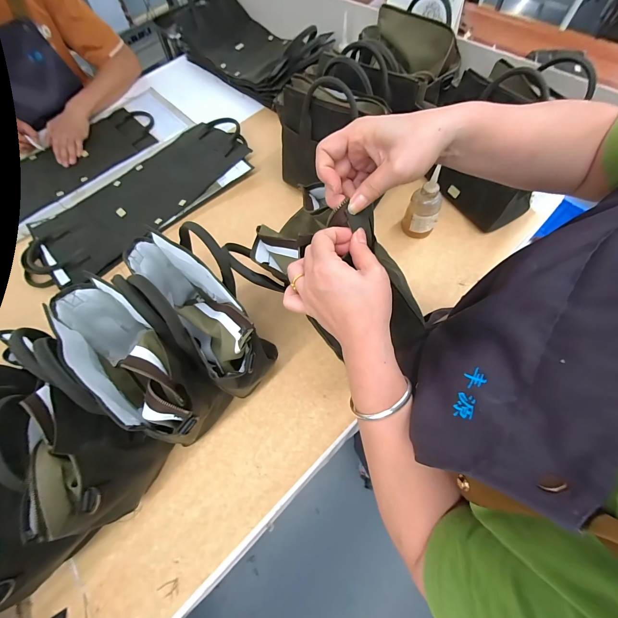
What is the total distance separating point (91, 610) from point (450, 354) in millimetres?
598

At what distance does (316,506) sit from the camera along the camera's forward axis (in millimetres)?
1320

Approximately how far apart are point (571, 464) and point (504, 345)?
0.264 ft

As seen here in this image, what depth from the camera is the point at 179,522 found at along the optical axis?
456 millimetres

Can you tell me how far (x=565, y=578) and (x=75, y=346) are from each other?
1.752ft

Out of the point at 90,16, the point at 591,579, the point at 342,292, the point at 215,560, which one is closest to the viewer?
the point at 591,579

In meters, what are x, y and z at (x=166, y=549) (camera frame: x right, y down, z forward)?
(-0.214, 0.360, 0.441)

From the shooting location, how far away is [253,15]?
0.952m

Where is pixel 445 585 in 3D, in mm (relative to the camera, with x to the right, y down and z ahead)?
(91, 184, 196)

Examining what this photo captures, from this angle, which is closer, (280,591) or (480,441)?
(480,441)

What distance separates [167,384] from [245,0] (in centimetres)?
121.2

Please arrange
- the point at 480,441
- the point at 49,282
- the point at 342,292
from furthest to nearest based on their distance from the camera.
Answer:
the point at 49,282 → the point at 342,292 → the point at 480,441

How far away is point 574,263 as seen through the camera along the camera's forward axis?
19.7 cm

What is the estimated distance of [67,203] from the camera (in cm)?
75.5

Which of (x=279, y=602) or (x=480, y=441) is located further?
(x=279, y=602)

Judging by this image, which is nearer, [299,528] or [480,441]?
[480,441]

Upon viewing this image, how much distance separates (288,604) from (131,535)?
3.283 ft

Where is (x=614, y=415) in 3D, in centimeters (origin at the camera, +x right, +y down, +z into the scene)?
(14.6, 5.1, 14.1)

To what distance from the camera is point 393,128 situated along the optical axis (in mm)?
248

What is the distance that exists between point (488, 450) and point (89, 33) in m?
1.315

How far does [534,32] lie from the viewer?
0.883 m

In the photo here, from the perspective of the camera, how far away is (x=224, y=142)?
0.779 meters

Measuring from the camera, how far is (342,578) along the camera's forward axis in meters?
1.186
